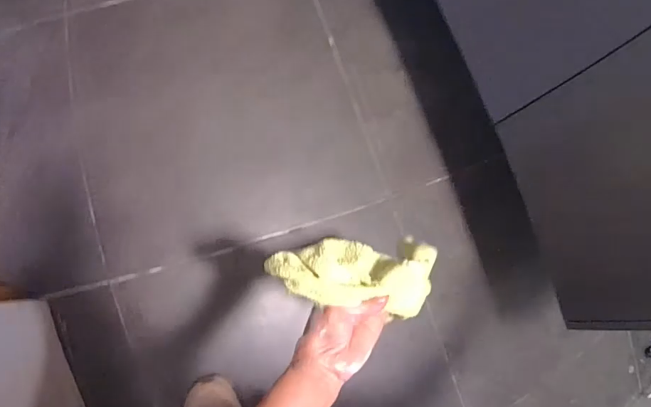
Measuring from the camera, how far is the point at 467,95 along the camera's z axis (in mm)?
891

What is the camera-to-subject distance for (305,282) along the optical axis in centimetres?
41.1

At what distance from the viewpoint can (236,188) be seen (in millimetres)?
900

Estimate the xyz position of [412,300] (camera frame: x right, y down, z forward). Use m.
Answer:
(0.090, 0.104, 0.452)

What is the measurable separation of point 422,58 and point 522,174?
15.25 inches

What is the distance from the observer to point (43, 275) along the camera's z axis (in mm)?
739

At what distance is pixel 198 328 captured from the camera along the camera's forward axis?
816mm

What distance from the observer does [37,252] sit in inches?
29.07

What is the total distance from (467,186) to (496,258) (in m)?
0.187

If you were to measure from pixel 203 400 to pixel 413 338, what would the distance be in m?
0.472

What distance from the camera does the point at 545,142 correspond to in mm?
643

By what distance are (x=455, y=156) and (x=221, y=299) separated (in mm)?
596

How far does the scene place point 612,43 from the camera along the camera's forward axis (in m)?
0.457

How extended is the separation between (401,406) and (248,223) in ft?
1.714

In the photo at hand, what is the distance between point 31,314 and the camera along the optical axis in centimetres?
65.4

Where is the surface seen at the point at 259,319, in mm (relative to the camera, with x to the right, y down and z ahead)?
(-129, 233, 849)

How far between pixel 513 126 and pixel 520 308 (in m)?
0.512

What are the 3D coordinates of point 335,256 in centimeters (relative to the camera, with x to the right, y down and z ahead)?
(0.9, 5.1, 42.6)
